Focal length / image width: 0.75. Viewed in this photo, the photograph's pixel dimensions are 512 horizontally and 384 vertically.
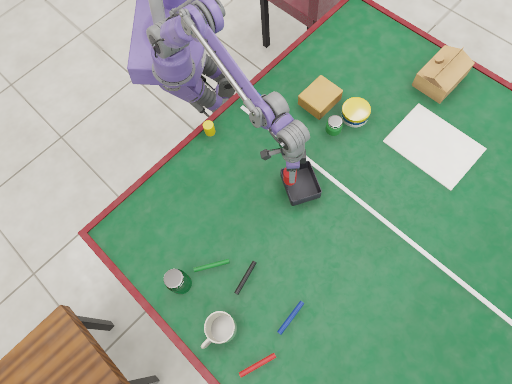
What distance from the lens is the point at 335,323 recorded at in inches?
47.43

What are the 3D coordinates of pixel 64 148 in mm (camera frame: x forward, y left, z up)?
(2396, 1182, 269)

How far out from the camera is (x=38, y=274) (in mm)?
2108

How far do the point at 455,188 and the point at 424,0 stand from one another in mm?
1898

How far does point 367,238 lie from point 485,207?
41.6 centimetres

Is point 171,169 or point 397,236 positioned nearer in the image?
point 397,236

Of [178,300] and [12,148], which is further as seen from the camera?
[12,148]

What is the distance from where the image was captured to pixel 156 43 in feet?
4.376

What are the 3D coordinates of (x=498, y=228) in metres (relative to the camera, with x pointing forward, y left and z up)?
(1.282, -0.801, -0.121)

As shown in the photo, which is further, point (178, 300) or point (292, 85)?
point (292, 85)

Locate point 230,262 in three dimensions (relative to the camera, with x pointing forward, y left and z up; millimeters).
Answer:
(1297, 85, -236)

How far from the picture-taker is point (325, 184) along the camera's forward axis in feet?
4.524

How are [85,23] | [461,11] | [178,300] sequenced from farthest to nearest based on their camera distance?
[85,23], [461,11], [178,300]

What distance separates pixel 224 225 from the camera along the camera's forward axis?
1346 mm

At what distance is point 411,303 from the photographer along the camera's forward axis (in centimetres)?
121.2

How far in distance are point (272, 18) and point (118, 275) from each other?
2102 millimetres

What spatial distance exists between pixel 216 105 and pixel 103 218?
30.77 inches

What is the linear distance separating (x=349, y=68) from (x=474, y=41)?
1472 mm

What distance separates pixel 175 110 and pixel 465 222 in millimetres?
1779

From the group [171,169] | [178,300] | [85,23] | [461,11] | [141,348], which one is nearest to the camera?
[178,300]

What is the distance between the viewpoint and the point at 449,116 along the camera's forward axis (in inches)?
57.02

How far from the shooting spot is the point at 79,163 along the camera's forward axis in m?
2.350

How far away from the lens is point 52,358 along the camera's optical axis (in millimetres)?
1467
